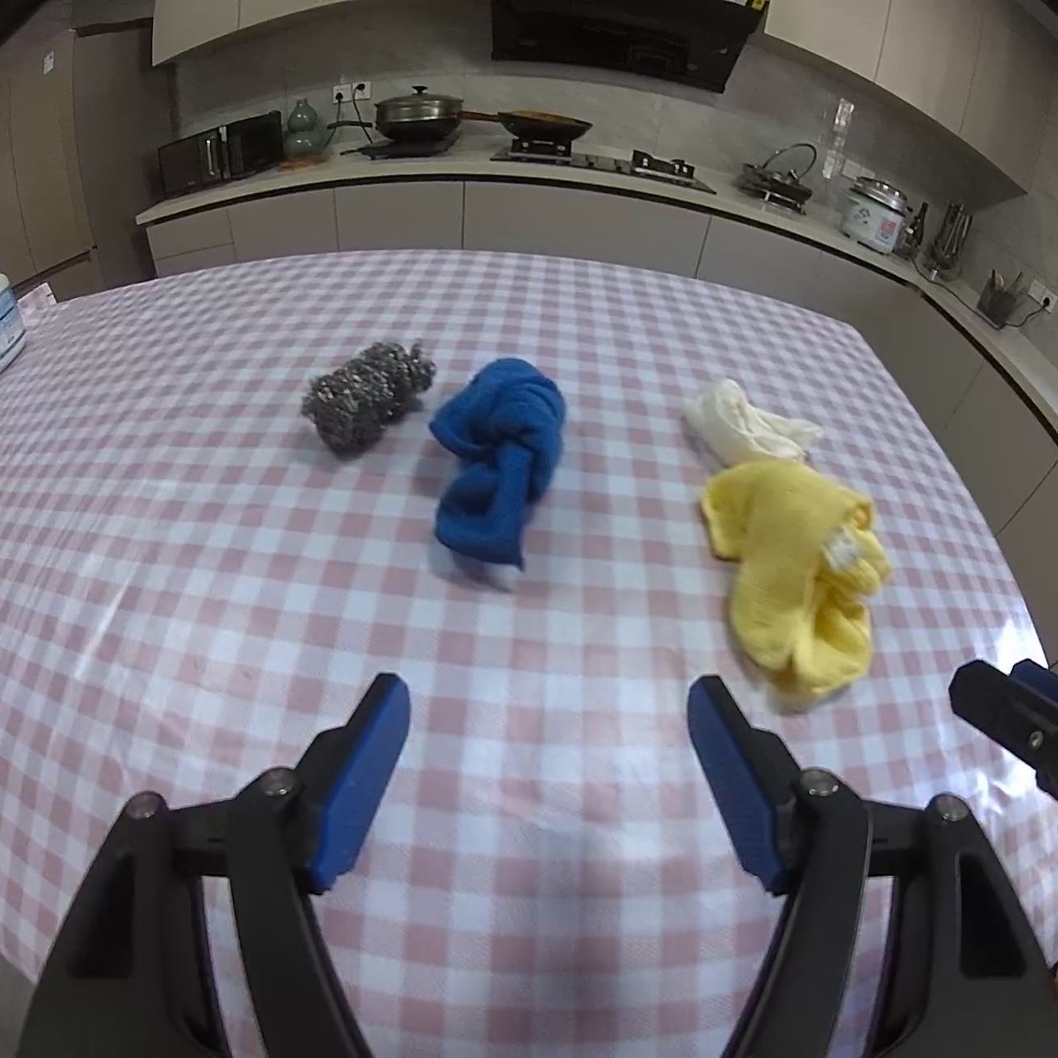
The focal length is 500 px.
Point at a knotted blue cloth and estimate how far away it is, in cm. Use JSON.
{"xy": [500, 465], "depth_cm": 21.5}
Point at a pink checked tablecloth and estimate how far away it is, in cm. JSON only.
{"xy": [150, 570], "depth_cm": 19.7}
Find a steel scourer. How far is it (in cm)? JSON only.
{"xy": [365, 395], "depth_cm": 23.5}
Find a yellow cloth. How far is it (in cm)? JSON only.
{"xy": [798, 570], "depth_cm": 18.6}
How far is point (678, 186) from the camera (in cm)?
118.9
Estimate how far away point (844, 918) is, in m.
0.04
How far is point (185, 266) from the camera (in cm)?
133.2
